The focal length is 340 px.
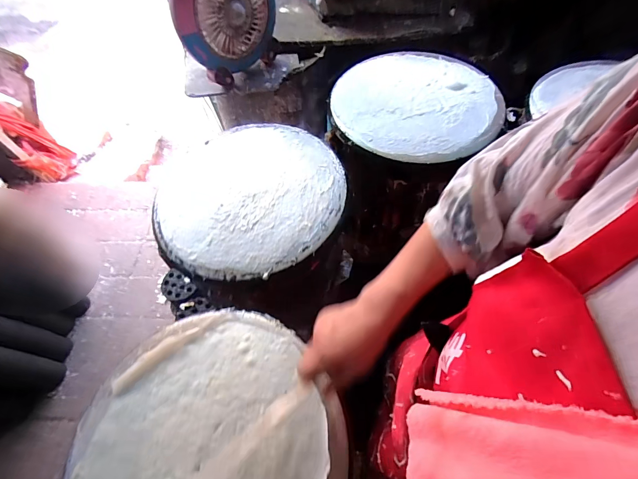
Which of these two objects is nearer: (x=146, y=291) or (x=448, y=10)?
(x=448, y=10)

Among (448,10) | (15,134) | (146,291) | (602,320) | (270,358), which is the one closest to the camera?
(602,320)

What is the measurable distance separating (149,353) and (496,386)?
1.516 ft

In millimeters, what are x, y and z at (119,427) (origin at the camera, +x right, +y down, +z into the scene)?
(-274, 258, 463)

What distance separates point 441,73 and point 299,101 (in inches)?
14.52

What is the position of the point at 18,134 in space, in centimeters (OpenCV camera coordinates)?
(-154.0, -53.7, 172.7)

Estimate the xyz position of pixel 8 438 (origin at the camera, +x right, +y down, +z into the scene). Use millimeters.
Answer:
(-1161, 746, 1263)

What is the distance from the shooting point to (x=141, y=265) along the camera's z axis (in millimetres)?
1591

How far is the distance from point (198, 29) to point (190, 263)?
0.484 meters

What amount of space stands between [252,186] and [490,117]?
53.7 cm

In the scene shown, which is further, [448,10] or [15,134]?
[15,134]

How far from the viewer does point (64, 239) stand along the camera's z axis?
5.049 ft

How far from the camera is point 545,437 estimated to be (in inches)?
7.08

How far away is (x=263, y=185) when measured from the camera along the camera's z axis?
64.7 centimetres

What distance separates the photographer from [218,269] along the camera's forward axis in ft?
1.908

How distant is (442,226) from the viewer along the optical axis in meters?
0.392

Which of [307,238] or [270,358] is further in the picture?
[307,238]

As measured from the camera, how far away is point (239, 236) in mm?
600

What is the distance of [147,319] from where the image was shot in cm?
145.5

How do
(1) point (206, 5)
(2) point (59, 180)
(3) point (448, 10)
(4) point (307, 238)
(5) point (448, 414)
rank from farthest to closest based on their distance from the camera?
(2) point (59, 180), (3) point (448, 10), (1) point (206, 5), (4) point (307, 238), (5) point (448, 414)

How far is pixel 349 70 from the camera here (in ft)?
2.731

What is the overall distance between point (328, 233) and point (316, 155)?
189 millimetres

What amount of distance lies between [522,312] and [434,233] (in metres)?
0.161
